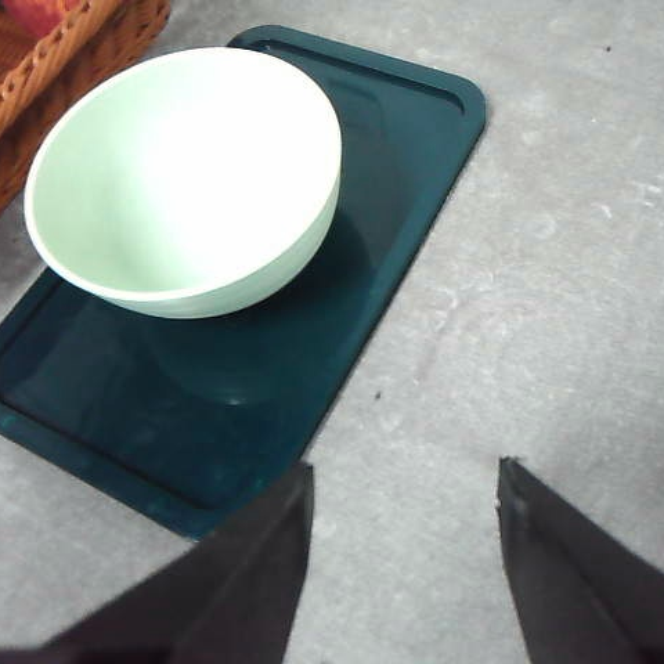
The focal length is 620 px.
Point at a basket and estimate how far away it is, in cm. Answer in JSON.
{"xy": [32, 69], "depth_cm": 29.8}
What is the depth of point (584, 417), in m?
0.27
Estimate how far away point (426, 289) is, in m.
0.30
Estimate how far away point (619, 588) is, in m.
0.08
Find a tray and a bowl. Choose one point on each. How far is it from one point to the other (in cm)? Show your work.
Tray: at (392, 166), depth ≈ 32.8 cm
Bowl: at (184, 180), depth ≈ 31.3 cm
Gap in the image plane ≈ 10.4 cm
Depth gap = 32.8 - 31.3 = 1.5 cm
Straight-line distance = √(gap in the image plane² + depth gap²) = √(10.4² + 1.5²) = 10.5 cm
